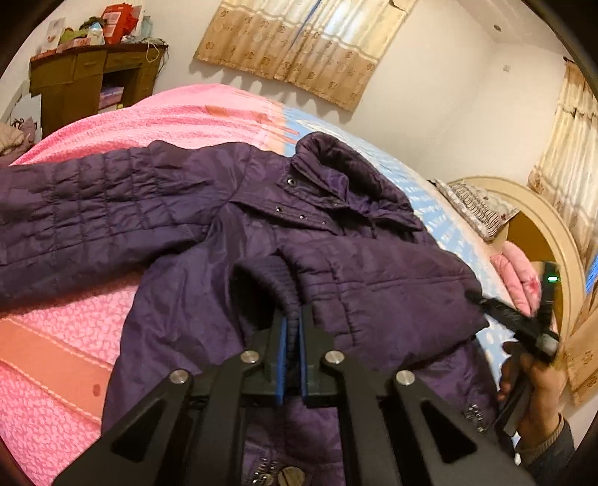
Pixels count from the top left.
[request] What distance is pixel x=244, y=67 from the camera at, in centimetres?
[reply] About 124.9 centimetres from the camera.
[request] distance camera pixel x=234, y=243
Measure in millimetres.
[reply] Roughly 152 millimetres from the viewpoint.
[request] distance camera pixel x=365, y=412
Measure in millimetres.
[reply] It's 49 millimetres away.
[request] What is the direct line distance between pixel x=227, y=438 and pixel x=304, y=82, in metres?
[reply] I get 1.855 metres.
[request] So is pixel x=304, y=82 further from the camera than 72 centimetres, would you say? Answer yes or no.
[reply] Yes
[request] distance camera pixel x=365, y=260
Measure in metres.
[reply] That's 0.145 metres.
